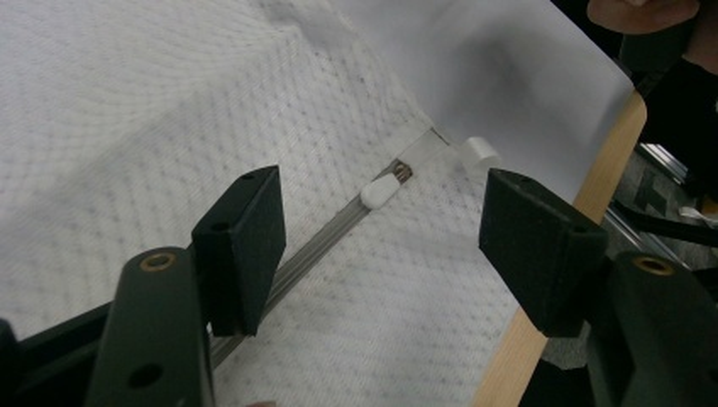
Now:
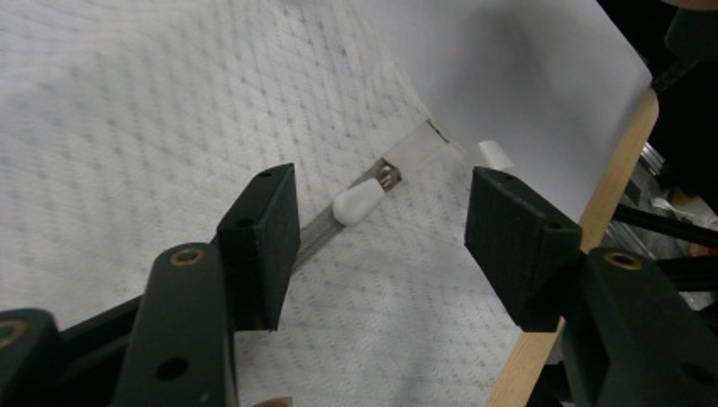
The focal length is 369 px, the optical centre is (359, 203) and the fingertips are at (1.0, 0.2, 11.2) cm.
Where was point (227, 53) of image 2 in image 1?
[277, 86]
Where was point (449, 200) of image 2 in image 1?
[452, 188]
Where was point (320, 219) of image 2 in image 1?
[351, 205]
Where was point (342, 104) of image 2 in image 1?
[363, 119]
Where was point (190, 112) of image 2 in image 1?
[253, 130]
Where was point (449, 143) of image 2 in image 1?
[449, 145]
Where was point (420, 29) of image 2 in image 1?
[422, 58]
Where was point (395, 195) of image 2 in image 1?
[408, 186]
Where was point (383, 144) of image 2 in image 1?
[397, 148]
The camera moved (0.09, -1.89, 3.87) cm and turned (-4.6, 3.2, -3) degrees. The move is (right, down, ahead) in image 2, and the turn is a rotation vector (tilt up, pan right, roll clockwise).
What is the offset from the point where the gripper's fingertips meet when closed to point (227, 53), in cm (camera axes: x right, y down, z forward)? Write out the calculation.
Same point in image 1: (277, 86)
Lens distortion: small
Without the rotation = (277, 86) rotated by (4.6, -3.2, 3) degrees = (260, 46)
Disparity in x = 260 − 227 = 33 px
Pixels from centre = 260 − 359 = -99 px
Depth = (focal length × move right − pixels from centre × move ahead) / disparity = (369 × 0.09 − (-99) × 3.87) / 33 = (33.21 − (-383.13)) / 33 = 416.34 / 33 = 12.6 cm
Right of the camera = (x − centre x) × depth / focal length = (227 − 359) × 12.6 / 369 = -4.5 cm
Down from the camera = (y − centre y) × depth / focal length = (53 − 203) × 12.6 / 369 = -5.1 cm
From the fingertips = (right, down, depth) − fingertips = (-4.5, -5.1, 12.6) − (1.0, 0.2, 11.2) = (-5.5, -5.3, 1.4) cm
Between the fingers? no
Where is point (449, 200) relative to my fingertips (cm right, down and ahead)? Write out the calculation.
Same point in image 1: (452, 188)
Lens distortion: small
Without the rotation = (452, 188) rotated by (4.6, -3.2, 3) degrees = (432, 163)
Disparity in y = 163 − 200 = -37 px
Pixels from centre = 163 − 203 = -40 px
Depth = (focal length × move down − pixels from centre × move ahead) / disparity = (369 × (-1.89) − (-40) × 3.87) / (-37) = (-697.41 − (-154.8)) / (-37) = -542.61 / (-37) = 14.7 cm
Right of the camera = (x − centre x) × depth / focal length = (449 − 359) × 14.7 / 369 = 3.6 cm
Down from the camera = (y − centre y) × depth / focal length = (200 − 203) × 14.7 / 369 = -0.1 cm
From the fingertips = (right, down, depth) − fingertips = (3.6, -0.1, 14.7) − (1.0, 0.2, 11.2) = (2.6, -0.3, 3.5) cm
Between the fingers? no
